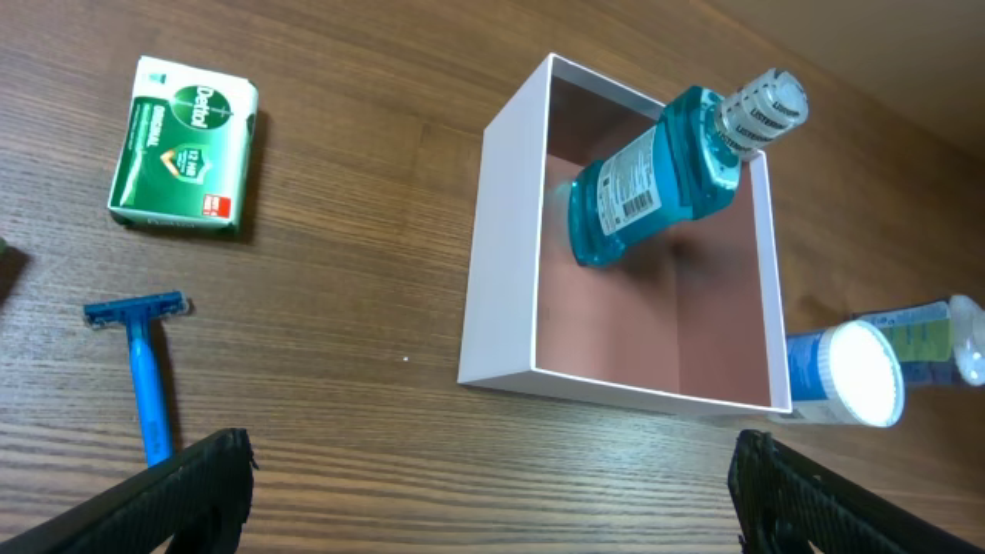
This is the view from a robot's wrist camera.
Seen through the back of a slide of this image, which side holds the green box at (x=179, y=182), right or left?
Answer: Right.
On which side of the teal mouthwash bottle at (x=665, y=183), left or right as the camera sees it, should a brace go so it doesn't tip when the gripper pulls it sideways?
Answer: Left.
Should a centred tool travel away from or towards the left side of the frame to grab the teal mouthwash bottle at (x=665, y=183)?
Answer: Away from.
